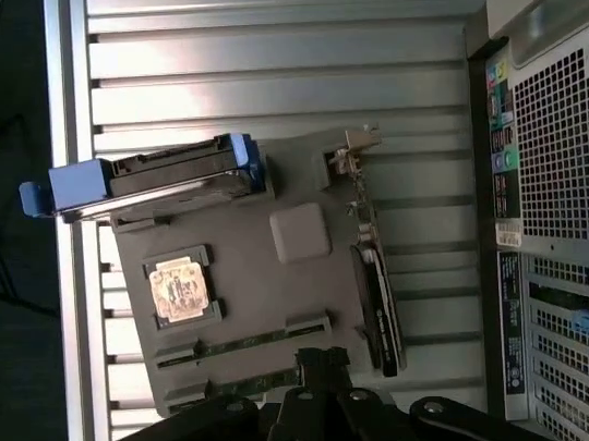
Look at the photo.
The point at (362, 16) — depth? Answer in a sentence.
From the lens, the point at (362, 16) is about 14.6 inches away.
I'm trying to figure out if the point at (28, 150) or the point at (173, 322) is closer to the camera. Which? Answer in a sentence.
Weighing the point at (28, 150) against the point at (173, 322) for camera distance, the nearer is the point at (173, 322).
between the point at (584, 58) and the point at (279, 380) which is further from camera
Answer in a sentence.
Depth comparison of the point at (584, 58) and the point at (279, 380): the farther is the point at (279, 380).
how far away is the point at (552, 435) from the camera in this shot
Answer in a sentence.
From the lens, the point at (552, 435) is about 12.9 inches away.
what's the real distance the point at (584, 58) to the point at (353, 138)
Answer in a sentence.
The distance separating the point at (584, 58) and the point at (353, 138) is roughly 5.4 inches.
